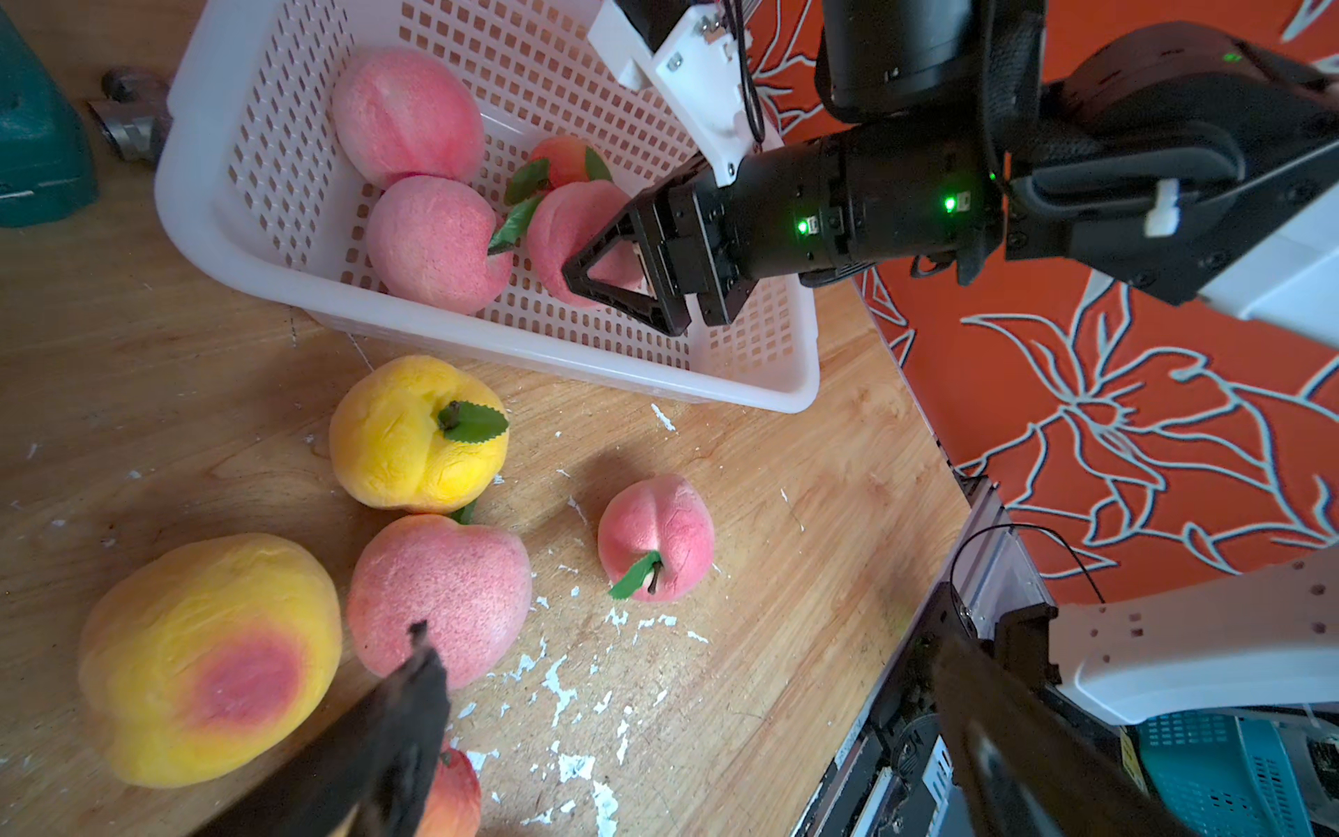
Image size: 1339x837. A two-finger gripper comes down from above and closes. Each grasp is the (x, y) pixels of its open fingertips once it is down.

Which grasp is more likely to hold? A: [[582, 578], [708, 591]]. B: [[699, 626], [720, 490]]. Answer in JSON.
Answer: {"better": "A", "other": "slips"}

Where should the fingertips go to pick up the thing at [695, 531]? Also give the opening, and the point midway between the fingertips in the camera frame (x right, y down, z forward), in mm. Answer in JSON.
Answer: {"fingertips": [[646, 610], [674, 468]], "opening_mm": 87, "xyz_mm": [-10, 78, 302]}

